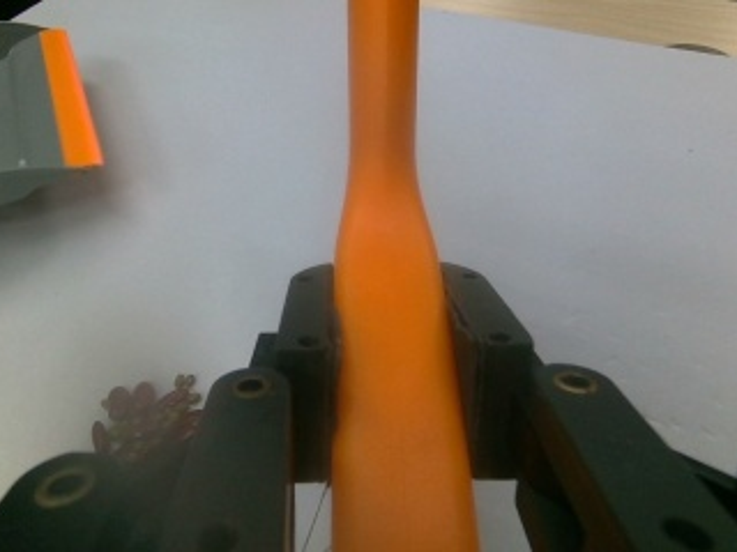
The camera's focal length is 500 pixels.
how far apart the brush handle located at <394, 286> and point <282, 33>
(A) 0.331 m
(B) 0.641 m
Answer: A
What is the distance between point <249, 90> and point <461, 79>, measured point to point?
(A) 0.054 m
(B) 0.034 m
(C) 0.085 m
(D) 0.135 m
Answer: D
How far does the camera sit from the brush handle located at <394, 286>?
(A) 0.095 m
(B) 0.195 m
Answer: A
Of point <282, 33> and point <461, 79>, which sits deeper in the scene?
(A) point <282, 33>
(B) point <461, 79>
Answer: A
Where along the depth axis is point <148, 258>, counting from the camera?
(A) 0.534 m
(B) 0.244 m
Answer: B
